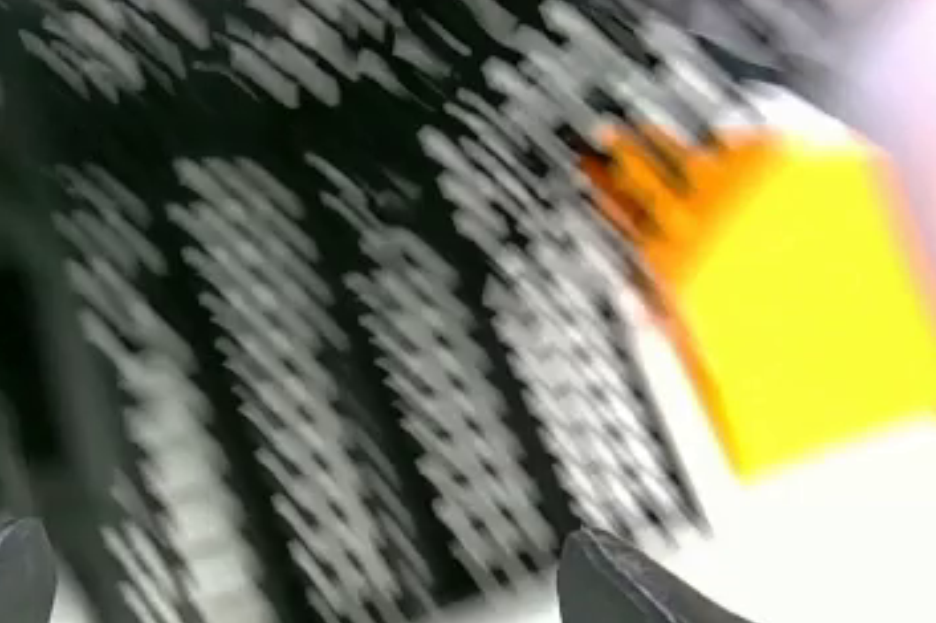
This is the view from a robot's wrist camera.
Operator: Would a 20 cm forward shift leave the gripper's fingertips beyond the rack at pixel <385, 316>? Write 1 for yes and 0 for no.
Robot: 0
Operator: hey, is the rack at pixel <385, 316> to the right of the gripper right now? Write 1 for yes and 0 for no.
Robot: 1
